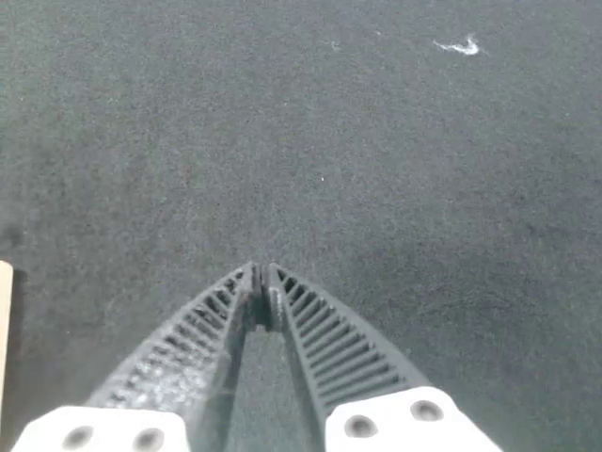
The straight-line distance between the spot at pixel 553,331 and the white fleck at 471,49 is 15 cm.
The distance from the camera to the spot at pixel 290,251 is 19 cm.
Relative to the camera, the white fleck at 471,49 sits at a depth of 23 cm.
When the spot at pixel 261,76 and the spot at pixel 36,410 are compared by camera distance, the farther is the spot at pixel 261,76.
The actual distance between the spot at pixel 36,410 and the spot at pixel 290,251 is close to 12 cm.
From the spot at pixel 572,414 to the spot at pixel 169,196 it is 19 cm.
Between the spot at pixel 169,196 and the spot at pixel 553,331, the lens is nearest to the spot at pixel 553,331.
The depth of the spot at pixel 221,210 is 20 cm.
